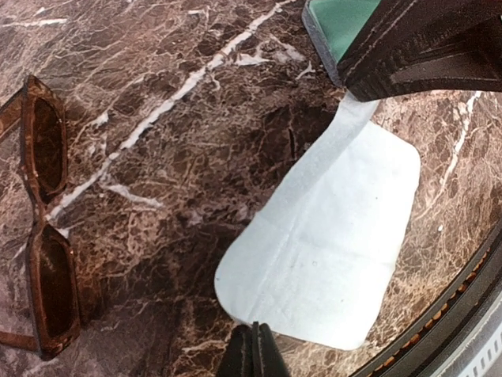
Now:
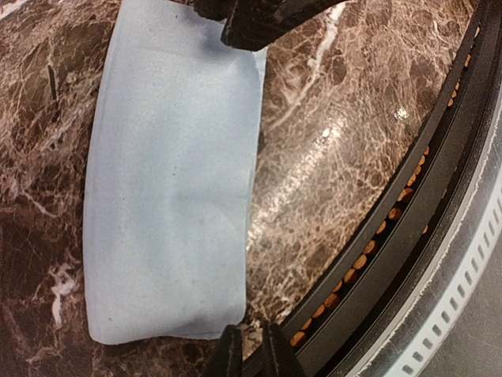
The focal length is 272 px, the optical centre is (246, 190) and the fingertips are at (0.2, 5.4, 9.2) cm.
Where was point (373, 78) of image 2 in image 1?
[470, 195]
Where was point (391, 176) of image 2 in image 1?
[466, 262]
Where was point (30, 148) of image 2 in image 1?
[267, 186]
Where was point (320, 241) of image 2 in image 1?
[423, 295]
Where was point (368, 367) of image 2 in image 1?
out of view
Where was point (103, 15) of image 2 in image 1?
[331, 107]
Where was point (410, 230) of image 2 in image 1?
[469, 299]
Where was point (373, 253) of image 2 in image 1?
[445, 310]
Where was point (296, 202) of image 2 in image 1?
[417, 268]
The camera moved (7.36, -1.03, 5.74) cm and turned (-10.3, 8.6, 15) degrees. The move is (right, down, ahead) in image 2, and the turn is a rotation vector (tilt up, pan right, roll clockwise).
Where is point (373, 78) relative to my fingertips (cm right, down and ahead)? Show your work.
Same point in image 1: (470, 195)
Lens distortion: too large to triangulate
Depth by eye ≈ 11.9 cm
Right of the camera ≈ 6.4 cm
Down from the camera ≈ -5.7 cm
Offset = (right, down, depth) − fingertips = (6.4, -5.7, 11.9) − (0.2, 5.4, 9.2) = (6.2, -11.1, 2.7) cm
If I closed now, would that point be between the fingertips? no
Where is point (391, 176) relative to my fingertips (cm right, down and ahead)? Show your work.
Same point in image 1: (466, 262)
Lens distortion: too large to triangulate
Depth by eye ≈ 12.3 cm
Right of the camera ≈ 7.3 cm
Down from the camera ≈ -0.7 cm
Offset = (right, down, depth) − fingertips = (7.3, -0.7, 12.3) − (0.2, 5.4, 9.2) = (7.1, -6.1, 3.1) cm
If I closed now, would that point be between the fingertips? no
